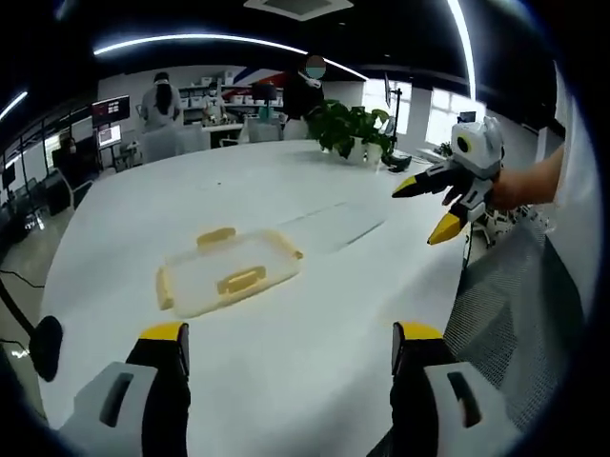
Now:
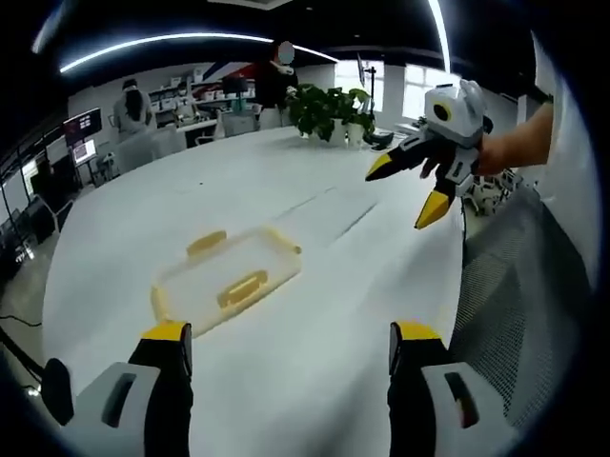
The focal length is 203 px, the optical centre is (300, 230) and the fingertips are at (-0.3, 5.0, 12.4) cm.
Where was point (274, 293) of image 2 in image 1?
[270, 289]
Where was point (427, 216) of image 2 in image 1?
[438, 233]
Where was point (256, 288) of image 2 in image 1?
[255, 282]
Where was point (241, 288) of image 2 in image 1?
[240, 279]
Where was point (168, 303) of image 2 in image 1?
[171, 284]
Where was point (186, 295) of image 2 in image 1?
[189, 279]
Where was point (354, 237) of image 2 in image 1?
[357, 249]
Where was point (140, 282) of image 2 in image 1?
[147, 264]
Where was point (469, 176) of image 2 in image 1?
[481, 204]
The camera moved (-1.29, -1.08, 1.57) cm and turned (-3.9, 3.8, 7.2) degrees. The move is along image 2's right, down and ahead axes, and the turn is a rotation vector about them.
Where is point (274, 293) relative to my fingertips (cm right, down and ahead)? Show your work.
Match in image 1: (270, 289)
Lens distortion: small
Corrected for the turn = (270, 289) rotated by (3.9, -3.8, -7.2) degrees = (264, 279)
Shift in y = 279 − 293 = -14 px
Pixels from centre = 279 − 230 = 49 px
Depth = (focal length × move down − pixels from centre × move ahead) / shift = (203 × (-1.08) − 49 × 1.57) / (-14) = (-219.24 − 76.93) / (-14) = -296.17 / (-14) = 21.2 cm
Right of the camera ≈ -2.9 cm
Down from the camera ≈ 6.8 cm
Offset = (right, down, depth) − fingertips = (-2.9, 6.8, 21.2) − (-0.3, 5.0, 12.4) = (-2.6, 1.8, 8.8) cm
Between the fingers? no
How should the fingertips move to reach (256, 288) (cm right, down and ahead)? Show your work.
Match in image 1: (255, 282)
Lens distortion: small
Corrected for the turn = (255, 282) rotated by (3.9, -3.8, -7.2) degrees = (248, 274)
Shift in y = 274 − 288 = -14 px
Pixels from centre = 274 − 230 = 44 px
Depth = (focal length × move down − pixels from centre × move ahead) / shift = (203 × (-1.08) − 44 × 1.57) / (-14) = (-219.24 − 69.08) / (-14) = -288.32 / (-14) = 20.6 cm
Right of the camera ≈ -4.7 cm
Down from the camera ≈ 6.2 cm
Offset = (right, down, depth) − fingertips = (-4.7, 6.2, 20.6) − (-0.3, 5.0, 12.4) = (-4.4, 1.2, 8.2) cm
Between the fingers? no
